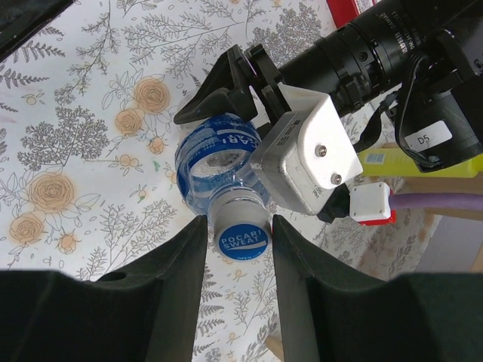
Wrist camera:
gripper pushed 500 mm where it points... still short of the yellow bottle near (379,161)? Reply YES or NO.
NO
Exercise: find the lateral displacement from the fingertips to the yellow bottle near (379,161). (Unit: mm) A rough figure will do.
It comes to 216 mm right.
Work out how far the label near (436,133) is from the camera's viewpoint. (Unit: mm) A rough figure will do.
Estimated at 185 mm.
Sideways, where's the label near (436,133) compared to the fingertips? (Unit: mm) A rough figure will do.
About 124 mm right.
